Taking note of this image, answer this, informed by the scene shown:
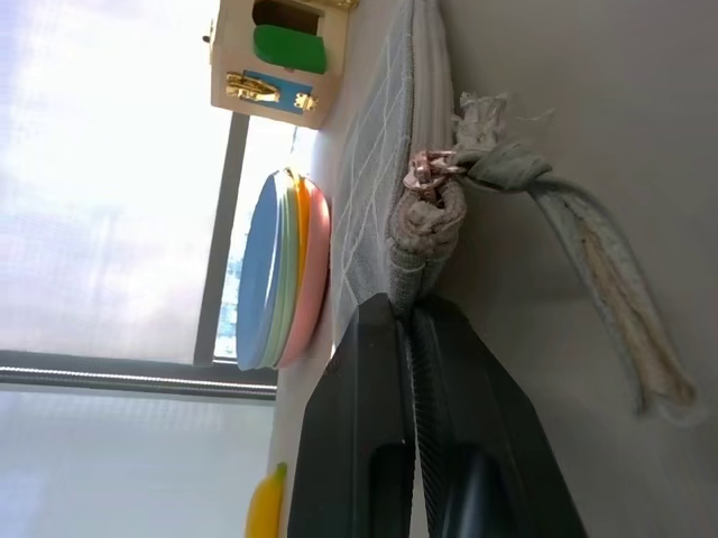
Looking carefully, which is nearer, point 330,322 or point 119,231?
point 330,322

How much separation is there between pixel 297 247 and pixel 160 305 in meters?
0.50

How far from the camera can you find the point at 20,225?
71.6cm

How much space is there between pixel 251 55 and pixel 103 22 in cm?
50.4

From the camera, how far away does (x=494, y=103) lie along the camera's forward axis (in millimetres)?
94

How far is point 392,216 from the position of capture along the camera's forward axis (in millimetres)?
78

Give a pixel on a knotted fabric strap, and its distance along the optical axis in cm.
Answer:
(583, 263), 7.7 cm

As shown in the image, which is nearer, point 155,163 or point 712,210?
point 712,210

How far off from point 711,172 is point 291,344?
34.0 centimetres

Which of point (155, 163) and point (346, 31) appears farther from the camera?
point (155, 163)

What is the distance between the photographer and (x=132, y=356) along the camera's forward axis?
75.0 centimetres

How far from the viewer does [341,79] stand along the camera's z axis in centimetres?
46.1

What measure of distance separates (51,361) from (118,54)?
0.53 meters

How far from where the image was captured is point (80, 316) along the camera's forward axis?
0.73 metres

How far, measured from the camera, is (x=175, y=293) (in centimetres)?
76.8

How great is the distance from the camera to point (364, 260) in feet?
0.41

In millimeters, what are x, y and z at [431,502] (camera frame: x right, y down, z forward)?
(11, 35, 66)

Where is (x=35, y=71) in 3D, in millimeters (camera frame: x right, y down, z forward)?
(-532, -334, 723)
